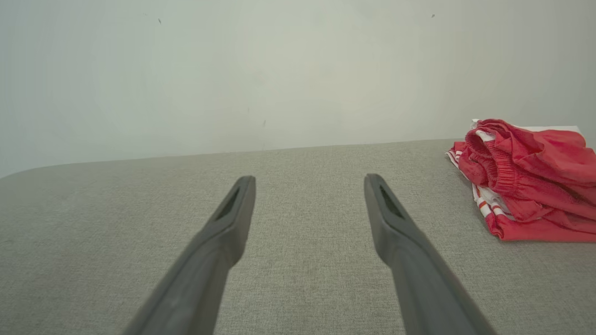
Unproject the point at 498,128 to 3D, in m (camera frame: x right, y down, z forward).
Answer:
(0.215, -0.041, 0.275)

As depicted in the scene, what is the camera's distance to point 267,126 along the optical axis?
664 millimetres

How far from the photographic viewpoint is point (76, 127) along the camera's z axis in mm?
724

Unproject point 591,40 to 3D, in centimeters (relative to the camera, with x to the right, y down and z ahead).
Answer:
(61.2, -26.5, 49.0)

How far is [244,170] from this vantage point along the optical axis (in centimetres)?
42.1

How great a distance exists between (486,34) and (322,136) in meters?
0.408

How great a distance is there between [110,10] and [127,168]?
366 mm

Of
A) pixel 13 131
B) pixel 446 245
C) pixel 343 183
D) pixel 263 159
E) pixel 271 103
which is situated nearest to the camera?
pixel 446 245

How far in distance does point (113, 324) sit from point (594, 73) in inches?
35.72

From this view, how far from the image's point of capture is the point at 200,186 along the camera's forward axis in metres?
0.388

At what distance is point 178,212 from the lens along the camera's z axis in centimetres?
34.0

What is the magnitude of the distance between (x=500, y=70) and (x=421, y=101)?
176mm

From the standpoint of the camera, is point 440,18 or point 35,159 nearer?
point 440,18

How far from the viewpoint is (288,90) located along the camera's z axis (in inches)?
24.25

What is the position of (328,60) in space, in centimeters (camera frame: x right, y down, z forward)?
(6.4, -23.1, 57.4)

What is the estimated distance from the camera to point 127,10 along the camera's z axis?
1.883ft

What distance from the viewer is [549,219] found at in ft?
0.797

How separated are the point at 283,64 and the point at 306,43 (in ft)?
0.219

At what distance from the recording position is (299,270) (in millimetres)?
245

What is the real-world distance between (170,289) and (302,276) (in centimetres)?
18.9

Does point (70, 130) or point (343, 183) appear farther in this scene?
point (70, 130)

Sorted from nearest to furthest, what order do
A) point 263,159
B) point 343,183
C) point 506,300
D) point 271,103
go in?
point 506,300 → point 343,183 → point 263,159 → point 271,103

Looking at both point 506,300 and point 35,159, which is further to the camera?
point 35,159
